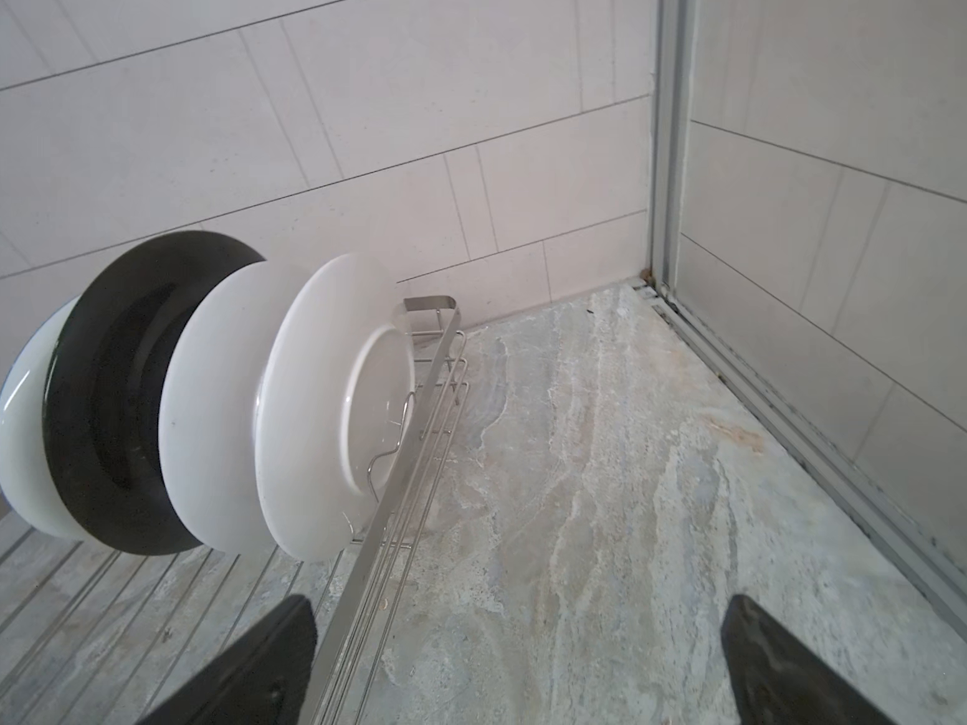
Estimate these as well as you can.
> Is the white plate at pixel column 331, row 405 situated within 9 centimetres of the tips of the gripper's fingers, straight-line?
no
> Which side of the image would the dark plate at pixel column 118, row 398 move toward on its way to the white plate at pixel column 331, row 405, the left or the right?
right
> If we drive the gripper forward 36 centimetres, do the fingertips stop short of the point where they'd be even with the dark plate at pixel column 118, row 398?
no
